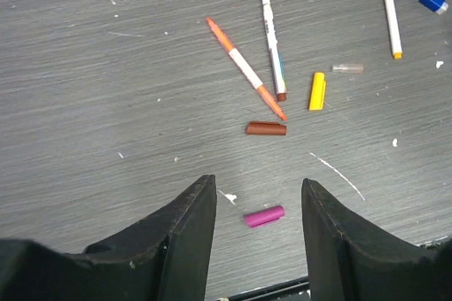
Right now, the orange pen near <245, 68> is 239 mm from the gripper tips.
The along-axis distance from the fingertips to the brown cap near <266, 129> works out to 159 mm.
Checking the yellow-ended pen near <389, 9> against the black-tipped white pen near <273, 41>, the one nearer my gripper is the black-tipped white pen.
The straight-line distance between the gripper tips and the magenta cap near <264, 214> is 215 mm.
Measured against the claw, the yellow cap near <316, 91> lies right.
Compared with the fingertips, the brown cap near <266, 129> sits off to the side by 5 mm right.
The blue cap near <431, 0> lies ahead of the gripper tips, along the gripper axis, by 289 mm.
